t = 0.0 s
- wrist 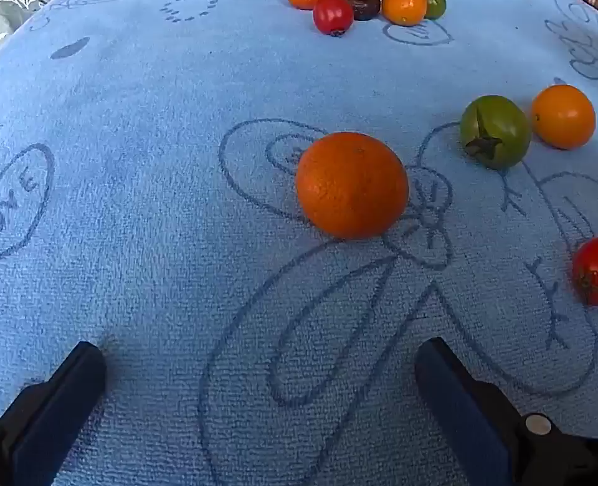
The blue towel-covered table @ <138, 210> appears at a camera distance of 14.3 centimeters.
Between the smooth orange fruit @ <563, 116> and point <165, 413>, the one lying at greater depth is the smooth orange fruit @ <563, 116>.
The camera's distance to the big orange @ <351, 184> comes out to 12.1 centimeters.
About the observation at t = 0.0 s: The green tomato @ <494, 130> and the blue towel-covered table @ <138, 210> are 15.6 centimeters apart.
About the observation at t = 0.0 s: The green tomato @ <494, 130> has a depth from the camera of 15.0 centimeters.
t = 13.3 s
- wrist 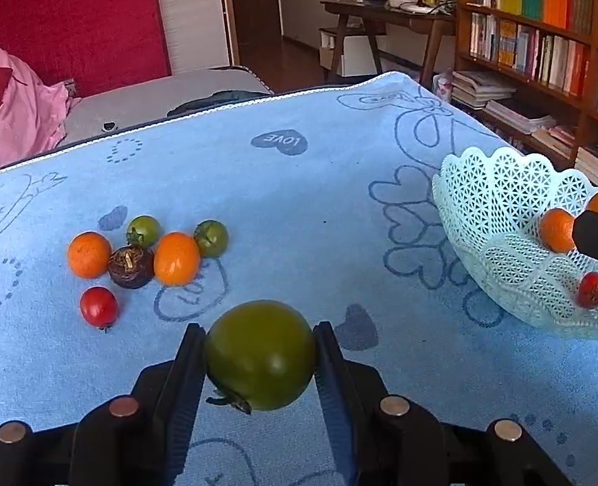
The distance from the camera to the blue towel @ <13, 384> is 20.3 centimeters.
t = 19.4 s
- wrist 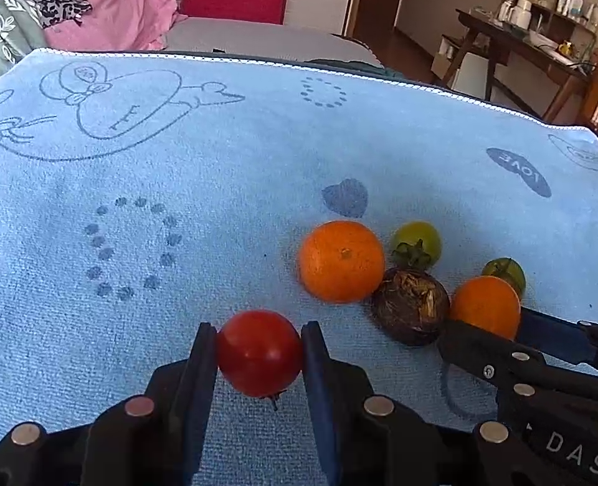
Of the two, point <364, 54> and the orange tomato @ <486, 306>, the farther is point <364, 54>.
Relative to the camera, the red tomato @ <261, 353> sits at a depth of 11.1 centimeters.
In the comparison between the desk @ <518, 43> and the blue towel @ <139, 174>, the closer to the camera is the blue towel.
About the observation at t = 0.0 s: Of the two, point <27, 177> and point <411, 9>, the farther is point <411, 9>.
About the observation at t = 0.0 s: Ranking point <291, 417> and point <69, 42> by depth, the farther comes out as point <69, 42>.
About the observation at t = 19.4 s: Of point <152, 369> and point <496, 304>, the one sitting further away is point <496, 304>.
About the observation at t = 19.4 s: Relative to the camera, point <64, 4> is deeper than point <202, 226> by 60.2 centimeters.
